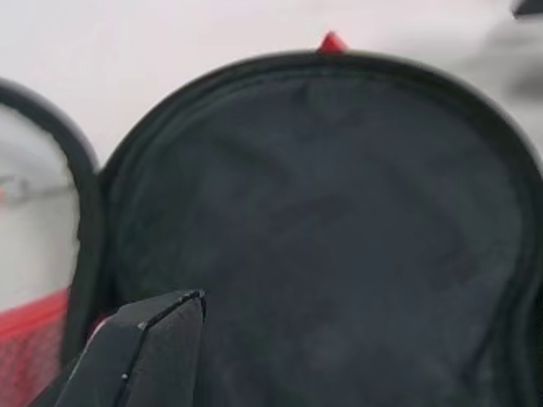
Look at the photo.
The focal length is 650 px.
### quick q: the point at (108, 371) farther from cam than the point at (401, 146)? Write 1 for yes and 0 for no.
0

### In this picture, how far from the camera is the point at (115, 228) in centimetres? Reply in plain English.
The camera is 23.1 centimetres from the point at (115, 228).

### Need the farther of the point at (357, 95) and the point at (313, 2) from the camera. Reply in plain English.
The point at (313, 2), I'd say.

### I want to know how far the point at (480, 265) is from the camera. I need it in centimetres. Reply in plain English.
It's 21.4 centimetres away.

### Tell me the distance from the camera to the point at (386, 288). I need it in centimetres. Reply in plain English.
Maybe 21.0 centimetres.

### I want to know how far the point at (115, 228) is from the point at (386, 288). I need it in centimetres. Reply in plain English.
Approximately 9.7 centimetres.

